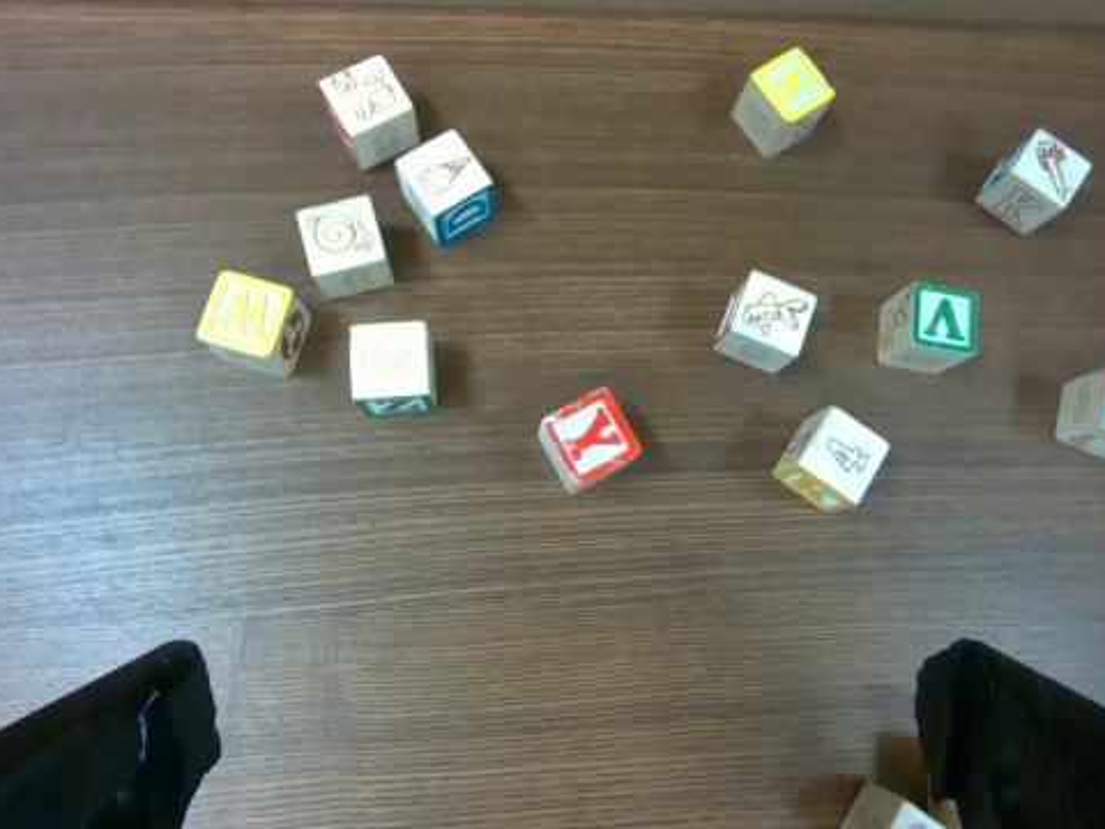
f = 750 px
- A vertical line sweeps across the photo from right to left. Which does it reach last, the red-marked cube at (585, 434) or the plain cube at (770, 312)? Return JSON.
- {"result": "the red-marked cube"}
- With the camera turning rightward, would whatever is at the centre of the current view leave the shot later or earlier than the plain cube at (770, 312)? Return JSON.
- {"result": "earlier"}
